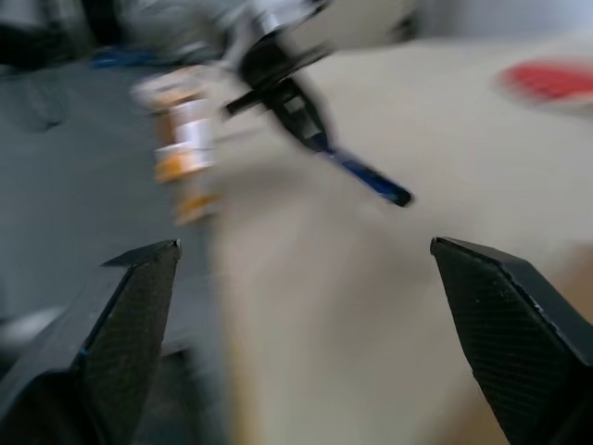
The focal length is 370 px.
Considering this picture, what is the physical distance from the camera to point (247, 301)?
224 millimetres

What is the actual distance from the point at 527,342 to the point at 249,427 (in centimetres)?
13.7

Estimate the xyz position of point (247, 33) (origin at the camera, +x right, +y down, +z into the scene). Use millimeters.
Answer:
(-32, -142, 282)

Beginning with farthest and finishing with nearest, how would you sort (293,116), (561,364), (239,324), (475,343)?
(293,116), (239,324), (475,343), (561,364)

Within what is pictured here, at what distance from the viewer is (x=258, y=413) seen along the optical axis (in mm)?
170

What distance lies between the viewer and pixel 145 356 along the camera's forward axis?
0.076 m

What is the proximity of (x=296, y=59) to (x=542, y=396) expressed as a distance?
10.54 inches

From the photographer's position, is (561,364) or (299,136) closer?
(561,364)

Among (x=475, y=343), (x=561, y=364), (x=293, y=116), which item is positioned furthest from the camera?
(x=293, y=116)

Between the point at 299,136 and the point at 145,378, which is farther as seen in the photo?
the point at 299,136

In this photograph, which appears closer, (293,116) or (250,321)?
(250,321)

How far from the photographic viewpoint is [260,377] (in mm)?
184

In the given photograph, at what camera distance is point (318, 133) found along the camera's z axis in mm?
308

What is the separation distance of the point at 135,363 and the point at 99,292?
1.6 centimetres

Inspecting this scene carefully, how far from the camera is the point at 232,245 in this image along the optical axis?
0.876 feet

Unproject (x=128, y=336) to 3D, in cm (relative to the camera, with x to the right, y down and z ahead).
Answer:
(-3.0, 2.2, 6.8)

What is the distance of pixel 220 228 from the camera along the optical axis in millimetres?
282

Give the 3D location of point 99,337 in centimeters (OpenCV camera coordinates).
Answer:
(-3.0, 1.9, 5.9)

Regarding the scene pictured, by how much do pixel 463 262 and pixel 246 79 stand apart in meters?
0.252

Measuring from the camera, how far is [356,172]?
30.1 cm

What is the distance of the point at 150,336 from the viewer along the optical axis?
0.080m

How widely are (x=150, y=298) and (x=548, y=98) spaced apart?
0.573 m
